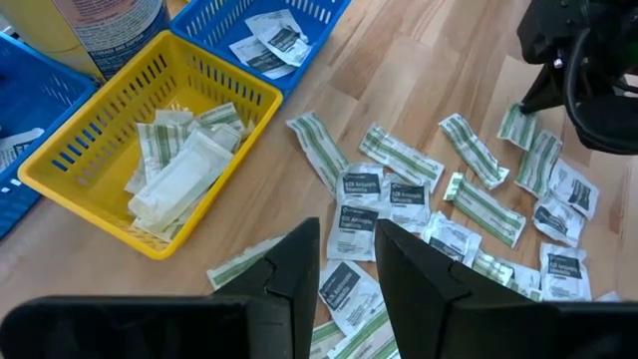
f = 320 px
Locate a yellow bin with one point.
(101, 135)
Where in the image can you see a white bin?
not in view
